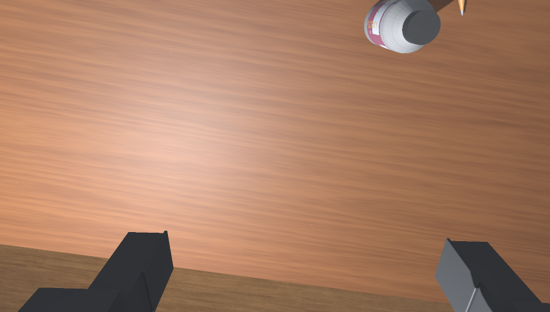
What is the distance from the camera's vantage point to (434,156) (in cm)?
46.0

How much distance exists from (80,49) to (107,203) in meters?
0.244

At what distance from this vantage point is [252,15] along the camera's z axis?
14.97 inches

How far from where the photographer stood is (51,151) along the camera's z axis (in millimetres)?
466

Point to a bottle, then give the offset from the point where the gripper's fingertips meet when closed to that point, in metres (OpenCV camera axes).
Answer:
(402, 25), offset (0.112, -0.163, 0.176)

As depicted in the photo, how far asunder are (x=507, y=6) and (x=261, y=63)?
1.018 feet

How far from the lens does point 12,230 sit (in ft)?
1.751

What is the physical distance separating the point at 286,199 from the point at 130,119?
267 mm

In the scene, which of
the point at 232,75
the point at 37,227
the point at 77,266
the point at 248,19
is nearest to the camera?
the point at 248,19

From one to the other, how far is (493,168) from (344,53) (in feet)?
0.976

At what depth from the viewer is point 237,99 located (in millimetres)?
426

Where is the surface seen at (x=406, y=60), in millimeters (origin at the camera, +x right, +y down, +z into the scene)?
(174, -126, 401)

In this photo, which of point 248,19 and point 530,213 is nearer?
point 248,19

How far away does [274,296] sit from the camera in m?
1.659

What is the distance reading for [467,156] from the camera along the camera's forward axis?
0.459 meters

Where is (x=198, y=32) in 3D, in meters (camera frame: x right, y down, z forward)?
(-0.098, -0.158, 0.390)

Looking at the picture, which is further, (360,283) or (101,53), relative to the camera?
(360,283)

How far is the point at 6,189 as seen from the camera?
0.497m
